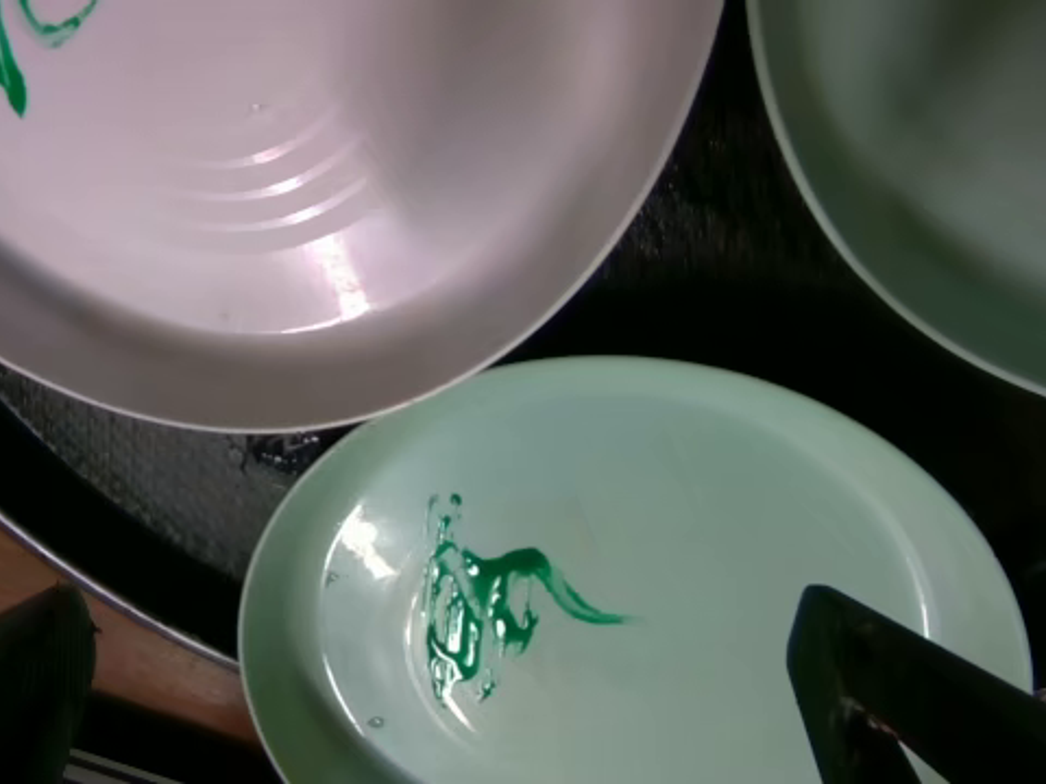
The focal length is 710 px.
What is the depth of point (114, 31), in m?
0.14
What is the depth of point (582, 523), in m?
0.18
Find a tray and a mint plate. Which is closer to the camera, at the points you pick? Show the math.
Tray: at (66, 425), depth: about 20.1 cm
Mint plate: at (657, 545), depth: about 17.6 cm
Depths: 17.6 < 20.1
Closer: mint plate
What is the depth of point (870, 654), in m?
0.08
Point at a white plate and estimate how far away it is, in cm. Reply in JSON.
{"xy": [242, 199], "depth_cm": 15.4}
